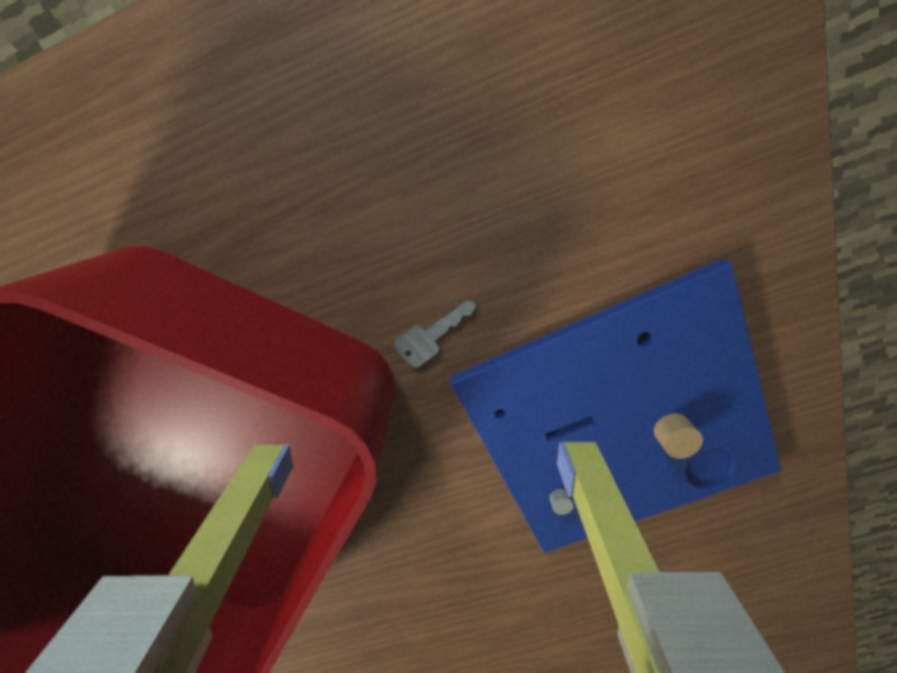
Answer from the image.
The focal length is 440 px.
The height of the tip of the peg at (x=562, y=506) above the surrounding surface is 0.9 cm.
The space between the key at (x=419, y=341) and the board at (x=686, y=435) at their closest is 1.9 cm.
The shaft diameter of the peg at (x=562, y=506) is 1.3 cm.
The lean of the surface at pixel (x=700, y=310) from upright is 90 degrees.
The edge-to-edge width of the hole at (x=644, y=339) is 0.9 cm.
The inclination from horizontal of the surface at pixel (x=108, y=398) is 0 degrees.
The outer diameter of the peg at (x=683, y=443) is 2.2 cm.
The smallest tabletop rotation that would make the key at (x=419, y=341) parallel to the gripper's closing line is 38 degrees.
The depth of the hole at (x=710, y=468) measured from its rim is 0.3 cm.
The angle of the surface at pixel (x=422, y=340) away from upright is 89 degrees.
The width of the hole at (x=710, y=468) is 3.2 cm.
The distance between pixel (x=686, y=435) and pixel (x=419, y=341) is 16.7 cm.
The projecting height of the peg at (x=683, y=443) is 1.5 cm.
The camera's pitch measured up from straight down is 23 degrees.
